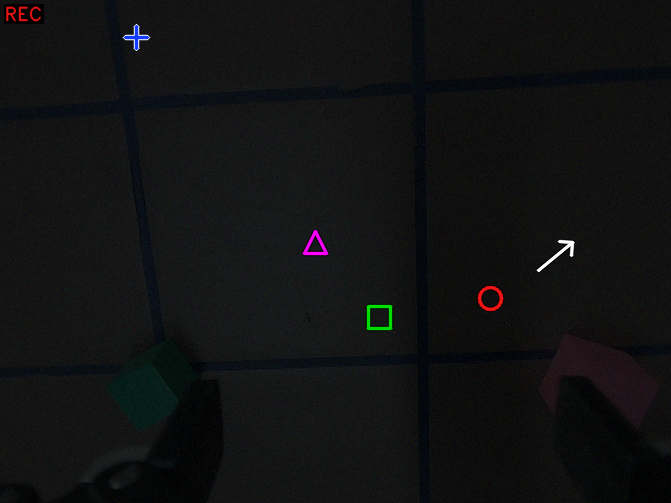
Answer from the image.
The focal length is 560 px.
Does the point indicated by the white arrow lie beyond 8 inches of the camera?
yes

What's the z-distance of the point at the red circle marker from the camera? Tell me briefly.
19.1 inches.

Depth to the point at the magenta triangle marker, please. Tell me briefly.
19.0 inches from the camera.

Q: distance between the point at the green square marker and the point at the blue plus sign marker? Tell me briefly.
Looks like 12.1 inches.

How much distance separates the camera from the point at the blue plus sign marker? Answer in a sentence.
I'd say 17.6 inches.

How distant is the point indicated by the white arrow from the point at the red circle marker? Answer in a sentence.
I get 3.3 inches.

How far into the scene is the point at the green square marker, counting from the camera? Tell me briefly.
Somewhere near 19.5 inches.

